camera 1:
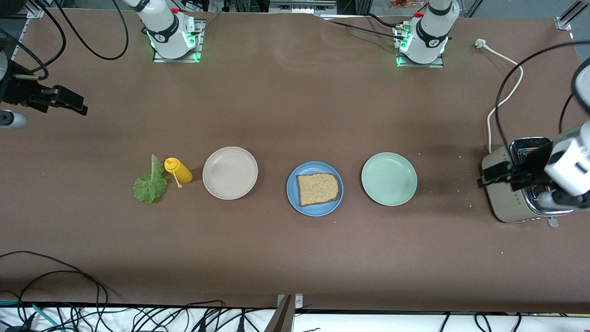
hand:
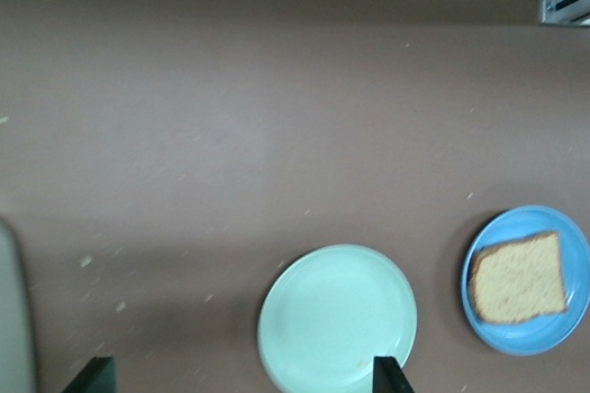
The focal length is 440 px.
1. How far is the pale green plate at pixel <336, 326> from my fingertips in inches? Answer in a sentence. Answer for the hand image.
The straight-line distance between the gripper tips and the pale green plate at pixel <336, 326> is 15.8 inches.
